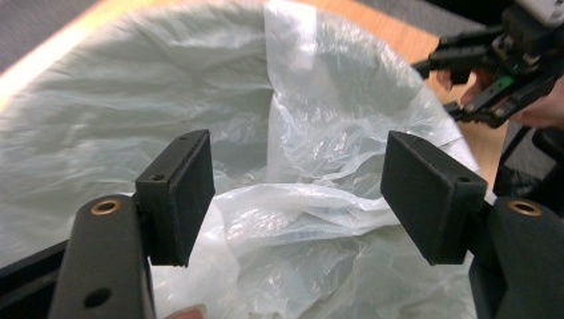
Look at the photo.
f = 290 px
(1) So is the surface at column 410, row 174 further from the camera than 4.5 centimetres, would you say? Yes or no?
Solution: Yes.
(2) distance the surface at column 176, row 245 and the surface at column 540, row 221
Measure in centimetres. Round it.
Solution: Looks like 9 centimetres.
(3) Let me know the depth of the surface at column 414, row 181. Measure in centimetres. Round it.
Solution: Its depth is about 9 centimetres.
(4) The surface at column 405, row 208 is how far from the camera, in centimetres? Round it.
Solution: I'd say 9 centimetres.
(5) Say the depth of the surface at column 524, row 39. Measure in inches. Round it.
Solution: I'd say 9 inches.
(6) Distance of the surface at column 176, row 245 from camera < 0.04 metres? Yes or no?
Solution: No.
